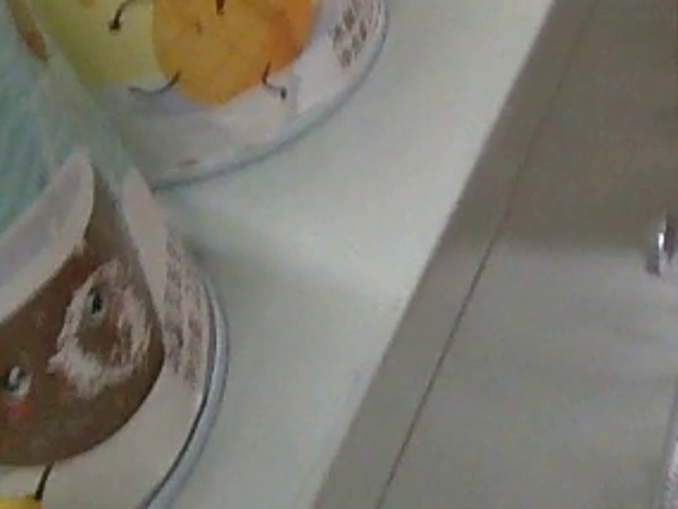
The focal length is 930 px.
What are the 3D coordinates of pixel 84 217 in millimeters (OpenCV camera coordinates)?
(-27, -4, 108)

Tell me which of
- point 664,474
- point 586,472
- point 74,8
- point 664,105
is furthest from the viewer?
point 664,474

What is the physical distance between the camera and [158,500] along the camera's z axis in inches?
4.88

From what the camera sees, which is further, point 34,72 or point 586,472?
point 586,472

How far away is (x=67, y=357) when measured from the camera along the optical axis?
0.11 meters

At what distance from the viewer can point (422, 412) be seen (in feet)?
0.48

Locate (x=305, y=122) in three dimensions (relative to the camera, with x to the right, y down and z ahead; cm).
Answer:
(-0.6, -2.3, 16.6)

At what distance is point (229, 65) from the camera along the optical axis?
15.2 cm

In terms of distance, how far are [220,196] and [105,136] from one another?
0.04 meters

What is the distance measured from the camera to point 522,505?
21.1 cm

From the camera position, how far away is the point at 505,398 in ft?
0.61

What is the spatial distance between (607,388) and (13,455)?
0.22 metres

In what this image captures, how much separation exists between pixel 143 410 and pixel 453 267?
53mm

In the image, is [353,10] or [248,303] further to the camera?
[353,10]

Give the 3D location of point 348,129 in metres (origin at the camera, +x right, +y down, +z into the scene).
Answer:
(0.002, -0.022, 0.165)

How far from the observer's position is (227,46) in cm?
15.0

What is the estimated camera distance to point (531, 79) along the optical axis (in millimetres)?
170

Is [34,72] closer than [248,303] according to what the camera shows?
Yes

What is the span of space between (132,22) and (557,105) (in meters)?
0.09

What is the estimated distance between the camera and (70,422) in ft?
0.36

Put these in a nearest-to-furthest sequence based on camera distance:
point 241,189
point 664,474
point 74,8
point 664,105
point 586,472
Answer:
1. point 74,8
2. point 241,189
3. point 586,472
4. point 664,105
5. point 664,474

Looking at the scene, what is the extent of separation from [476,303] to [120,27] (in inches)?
2.85
